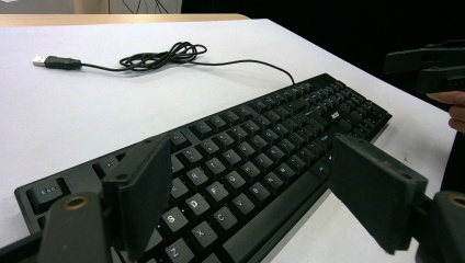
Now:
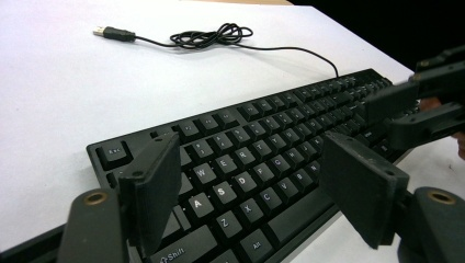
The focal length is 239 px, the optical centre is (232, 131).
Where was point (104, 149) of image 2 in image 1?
[36, 190]
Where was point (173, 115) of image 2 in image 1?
[123, 142]
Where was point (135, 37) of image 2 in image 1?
[81, 65]
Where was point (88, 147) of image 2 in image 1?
[16, 190]
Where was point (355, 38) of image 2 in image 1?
[310, 46]
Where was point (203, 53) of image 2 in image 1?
[156, 74]
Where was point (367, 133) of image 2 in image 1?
[324, 136]
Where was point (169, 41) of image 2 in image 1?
[118, 65]
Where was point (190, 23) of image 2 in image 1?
[141, 45]
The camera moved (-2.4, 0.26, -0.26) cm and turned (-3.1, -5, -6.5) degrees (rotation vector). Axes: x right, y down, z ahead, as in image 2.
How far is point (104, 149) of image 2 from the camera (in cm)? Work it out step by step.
Same point in image 1: (36, 190)
Lens distortion: small
Without the rotation = (36, 190) rotated by (3.1, 5, 6.5) degrees = (66, 153)
Shift in x = 66 - 104 = -38 px
Pixels from centre = 66 - 232 = -166 px
Depth = (focal length · move right - pixels from centre · move ahead) / shift = (239 · (-2.4) - (-166) · (-0.26)) / (-38) = (-573.6 - 43.16) / (-38) = -616.76 / (-38) = 16.2 cm
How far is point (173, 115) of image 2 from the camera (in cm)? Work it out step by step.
Same point in image 1: (123, 142)
Lens distortion: small
Without the rotation = (123, 142) rotated by (3.1, 5, 6.5) degrees = (147, 118)
Shift in x = 147 - 173 = -26 px
Pixels from centre = 147 - 232 = -85 px
Depth = (focal length · move right - pixels from centre · move ahead) / shift = (239 · (-2.4) - (-85) · (-0.26)) / (-26) = (-573.6 - 22.1) / (-26) = -595.7 / (-26) = 22.9 cm
